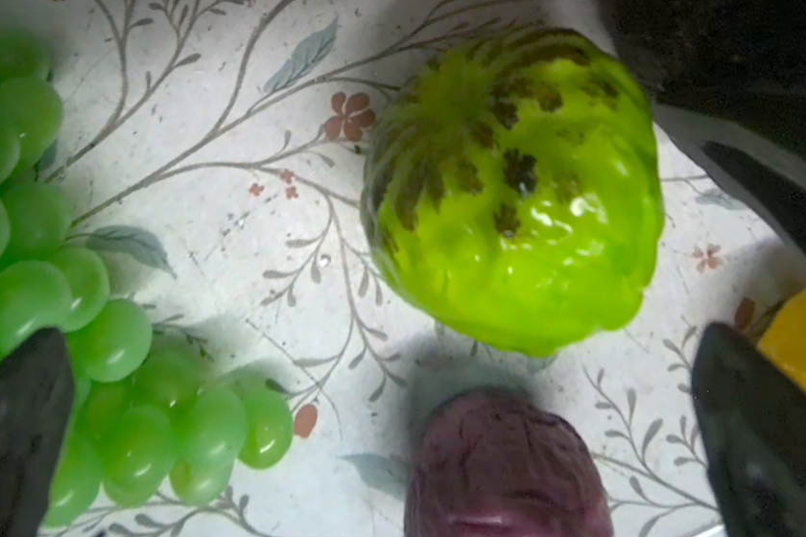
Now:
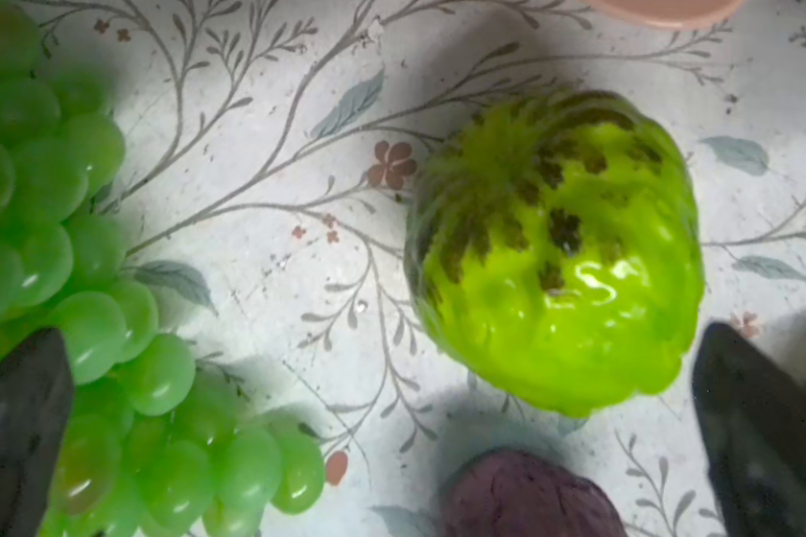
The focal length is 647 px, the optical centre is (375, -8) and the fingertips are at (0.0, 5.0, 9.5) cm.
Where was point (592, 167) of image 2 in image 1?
[547, 105]
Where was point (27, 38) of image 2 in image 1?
out of view
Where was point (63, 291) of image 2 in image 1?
[0, 261]
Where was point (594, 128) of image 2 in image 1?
[549, 65]
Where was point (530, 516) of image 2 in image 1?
[498, 454]
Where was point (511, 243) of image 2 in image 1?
[466, 187]
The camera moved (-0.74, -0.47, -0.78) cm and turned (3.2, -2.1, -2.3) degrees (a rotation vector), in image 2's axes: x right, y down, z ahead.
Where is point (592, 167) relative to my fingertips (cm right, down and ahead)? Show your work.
Match in image 1: (547, 105)
Lens distortion: small
With the camera's turn undone = (547, 105) rotated by (-3.2, 2.1, 2.3) degrees = (569, 152)
Parallax in x = 569 - 592 = -23 px
Pixels from centre = 569 - 375 = 194 px
Depth = (focal length * move right - pixels from centre * move ahead) / parallax = (647 * (-0.74) - 194 * (-0.78)) / (-23) = (-478.78 - (-151.32)) / (-23) = -327.46 / (-23) = 14.2 cm
Right of the camera ≈ 4.8 cm
Down from the camera ≈ 3.6 cm
Offset = (right, down, depth) - fingertips = (4.8, 3.6, 14.2) - (0.0, 5.0, 9.5) = (4.8, -1.4, 4.7) cm
Is that point where the fingertips would close? no
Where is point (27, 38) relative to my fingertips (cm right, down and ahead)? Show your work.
Match in image 1: out of view, so can't triangulate
Depth ≈ 16.3 cm
Right of the camera = (x - centre x) * depth / focal length = (27 - 375) * 16.3 / 647 = -8.8 cm
Down from the camera = (y - centre y) * depth / focal length = (38 - (-8)) * 16.3 / 647 = 1.2 cm
Offset = (right, down, depth) - fingertips = (-8.8, 1.2, 16.3) - (0.0, 5.0, 9.5) = (-8.8, -3.8, 6.8) cm
Is that point where the fingertips would close? no
